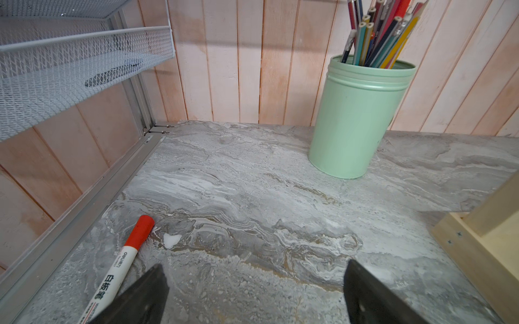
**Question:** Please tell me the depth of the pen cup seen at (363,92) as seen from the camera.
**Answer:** That's 225 mm.

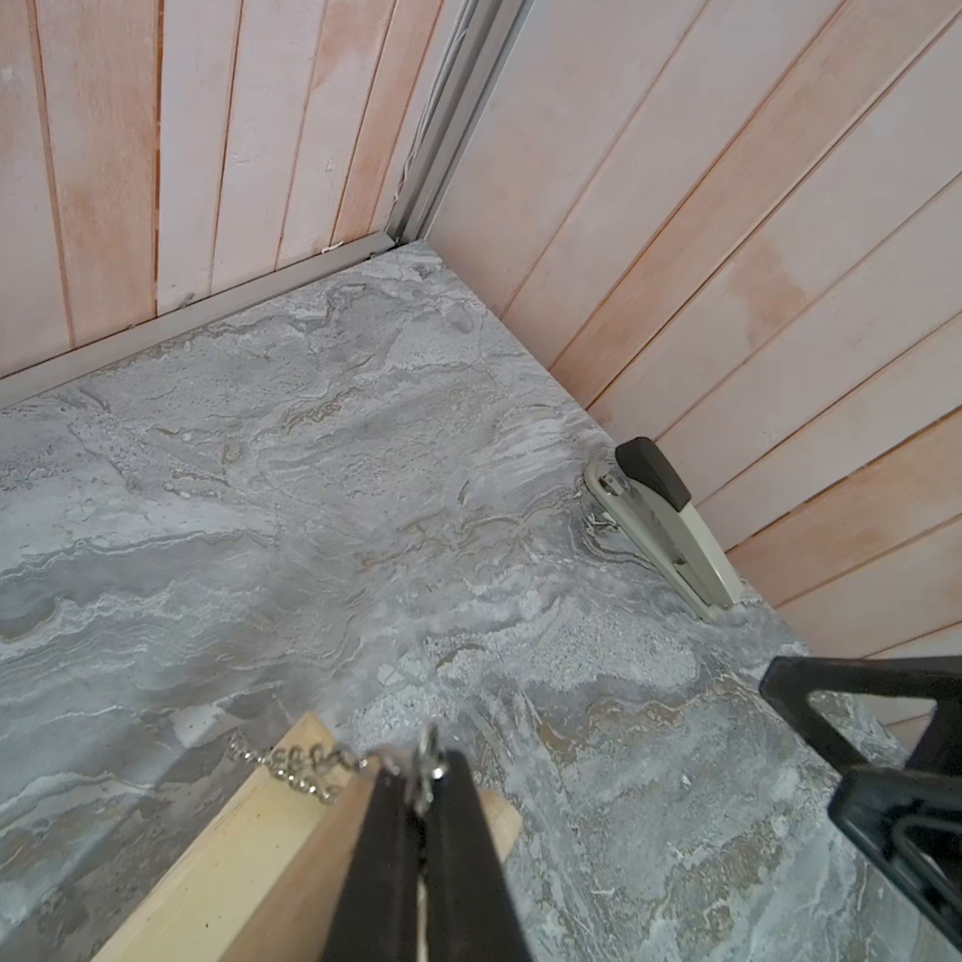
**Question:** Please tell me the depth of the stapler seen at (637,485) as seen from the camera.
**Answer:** That's 494 mm.

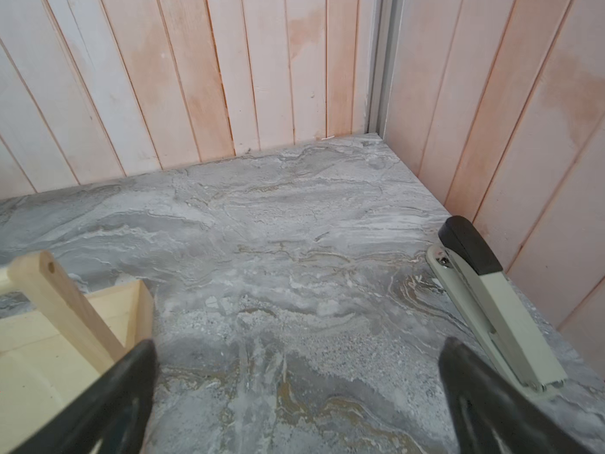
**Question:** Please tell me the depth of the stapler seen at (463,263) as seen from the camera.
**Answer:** That's 291 mm.

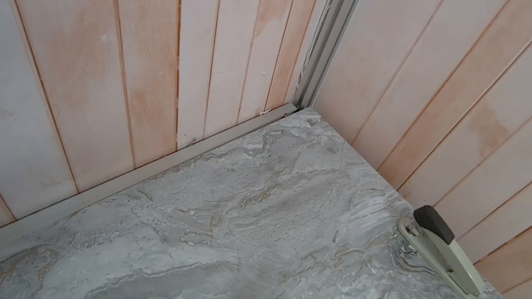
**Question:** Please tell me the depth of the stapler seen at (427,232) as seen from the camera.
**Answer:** That's 484 mm.

